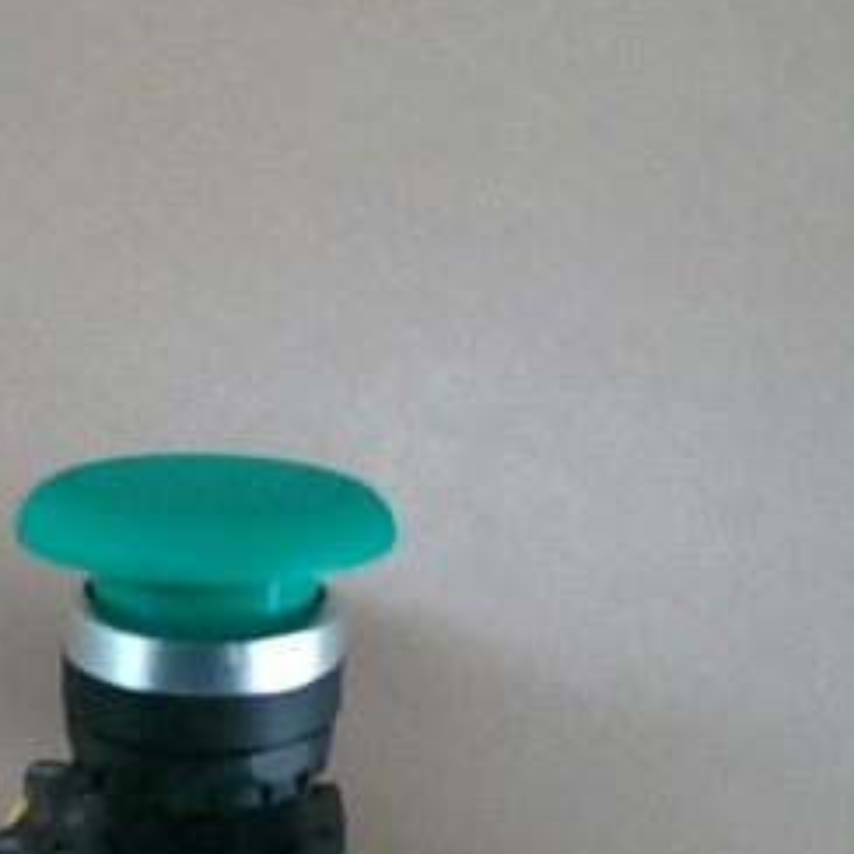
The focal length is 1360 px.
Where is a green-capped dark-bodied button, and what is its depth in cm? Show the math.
Location: (197, 540)
Opposite edges: (26, 544), (390, 544)
Span in pixels = 390 - 26 = 364 px
Real span ≈ 3.9 cm
Depth = focal length × real span / span in pixels = 1360 × 3.9 / 364 = 14.6 cm
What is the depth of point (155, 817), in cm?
14.2
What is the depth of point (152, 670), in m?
0.138
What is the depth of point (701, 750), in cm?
33.5
